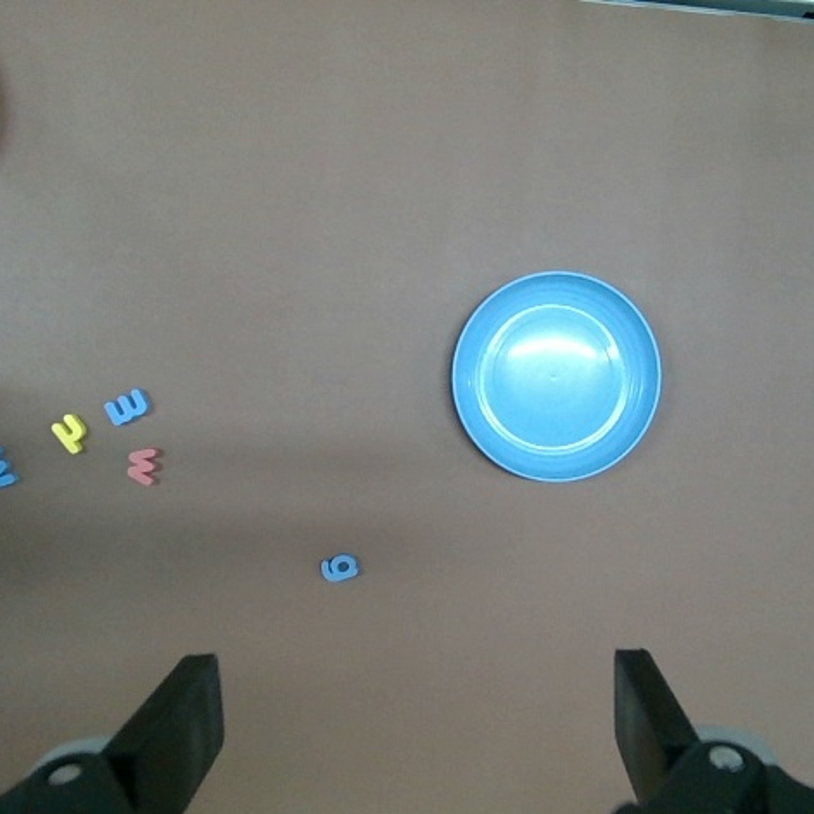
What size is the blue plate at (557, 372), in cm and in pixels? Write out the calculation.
Real size ~ 19.6 cm
Edge pixels: (557, 272), (557, 481)
Size in pixels = 481 - 272 = 209 px
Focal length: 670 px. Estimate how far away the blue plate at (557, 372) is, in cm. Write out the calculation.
Depth = focal length * real size / size in pixels = 670 * 19.6 / 209 = 62.8 cm
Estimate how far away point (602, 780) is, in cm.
68.2
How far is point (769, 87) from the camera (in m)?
0.637
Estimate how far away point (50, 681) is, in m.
0.651
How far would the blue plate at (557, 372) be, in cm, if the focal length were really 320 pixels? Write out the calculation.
Depth = focal length * real size / size in pixels = 320 * 19.6 / 209 = 30.0 cm
